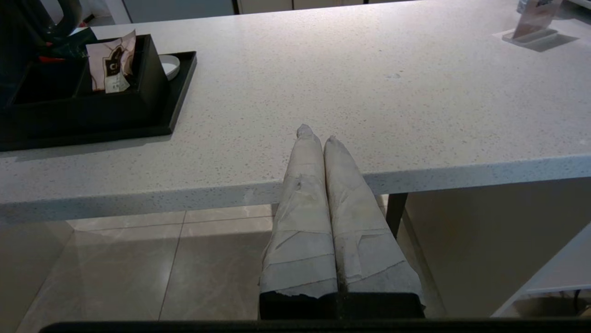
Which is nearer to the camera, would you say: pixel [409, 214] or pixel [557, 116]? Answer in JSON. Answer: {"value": "pixel [557, 116]"}
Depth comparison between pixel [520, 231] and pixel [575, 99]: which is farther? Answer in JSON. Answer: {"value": "pixel [520, 231]"}
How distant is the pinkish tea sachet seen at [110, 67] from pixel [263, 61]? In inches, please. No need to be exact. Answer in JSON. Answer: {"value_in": 9}
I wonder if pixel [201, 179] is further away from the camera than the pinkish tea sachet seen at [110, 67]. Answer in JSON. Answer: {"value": false}
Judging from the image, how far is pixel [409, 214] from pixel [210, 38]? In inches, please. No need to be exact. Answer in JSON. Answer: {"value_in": 43}
